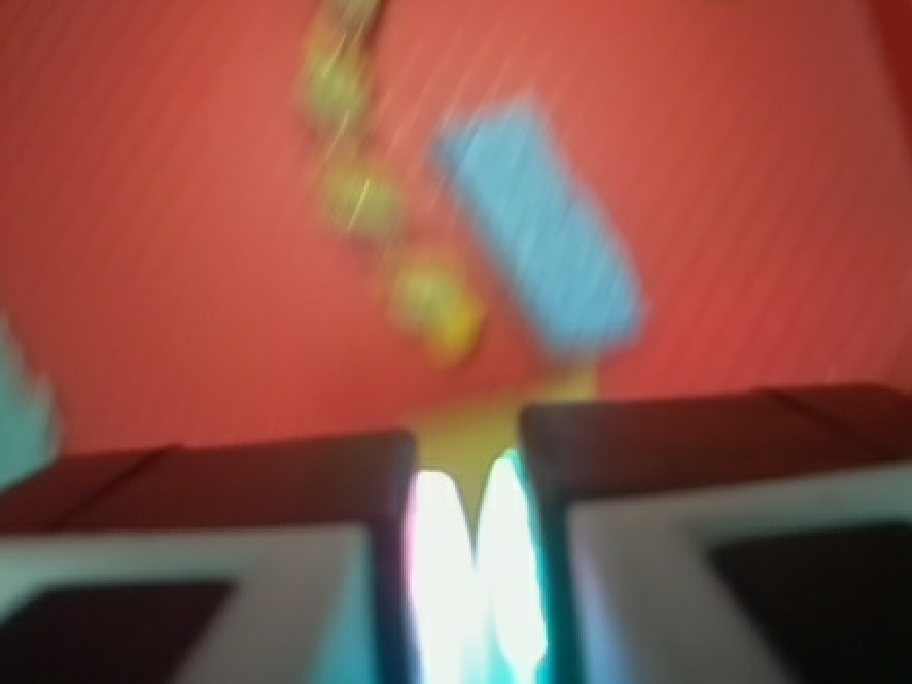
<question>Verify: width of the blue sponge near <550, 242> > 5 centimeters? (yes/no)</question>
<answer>No</answer>
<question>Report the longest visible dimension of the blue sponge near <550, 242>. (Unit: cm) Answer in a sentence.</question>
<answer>The overall length of the blue sponge near <550, 242> works out to 7.3 centimeters.</answer>
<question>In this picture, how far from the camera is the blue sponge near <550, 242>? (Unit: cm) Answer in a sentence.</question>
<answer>The camera's distance to the blue sponge near <550, 242> comes out to 18.3 centimeters.</answer>
